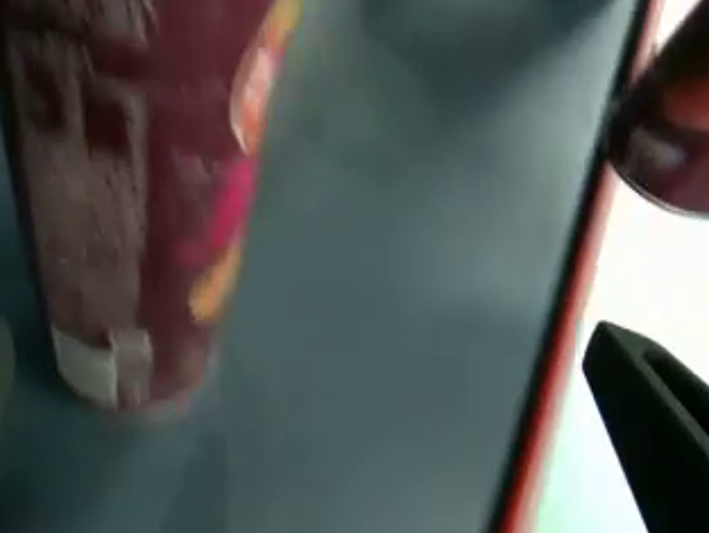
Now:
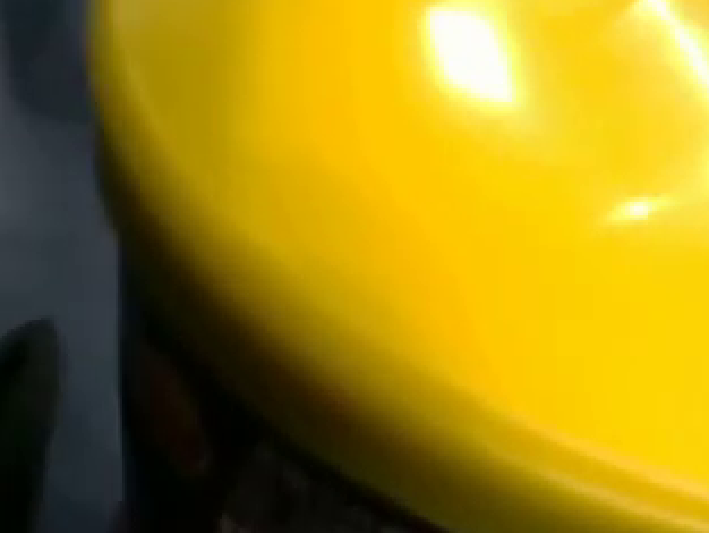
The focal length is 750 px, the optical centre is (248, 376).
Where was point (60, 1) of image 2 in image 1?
out of view
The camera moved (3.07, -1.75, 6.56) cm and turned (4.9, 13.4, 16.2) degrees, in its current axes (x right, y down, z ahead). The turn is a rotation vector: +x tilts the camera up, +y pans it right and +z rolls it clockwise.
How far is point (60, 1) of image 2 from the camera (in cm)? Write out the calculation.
In image 1: out of view, so can't triangulate
Depth by eye: about 39.2 cm
